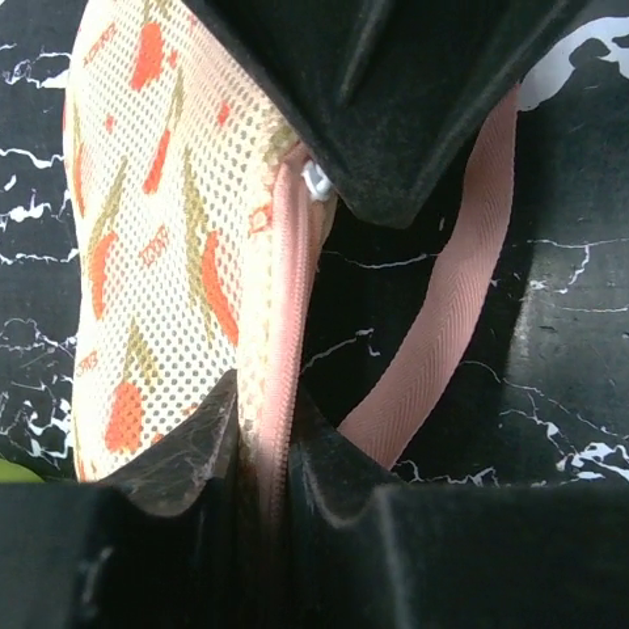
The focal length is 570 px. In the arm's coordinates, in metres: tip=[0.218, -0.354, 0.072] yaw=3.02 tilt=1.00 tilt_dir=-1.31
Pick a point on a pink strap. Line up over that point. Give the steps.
Pink strap: pixel (383, 422)
Going straight down, the gripper lands at: (355, 376)
Error right in the image: about 0.015 m
Error up in the image: about -0.013 m
Image right, in the arm's axes = (cos(yaw), sin(yaw)) = (cos(3.02), sin(3.02)) = (-0.993, 0.121)
Image up, in the arm's axes = (-sin(yaw), cos(yaw)) = (-0.121, -0.993)
Move = error right * image right + error up * image up = 0.015 * (-0.993, 0.121) + (-0.013) * (-0.121, -0.993) = (-0.013, 0.015) m
New position = tip + move = (0.218, -0.354) + (-0.013, 0.015) = (0.205, -0.339) m
Distance to move = sqrt((-0.013)^2 + 0.015^2) = 0.01985 m
Lined up to begin with (within 0.02 m)? 0.01985 < 0.02, so yes
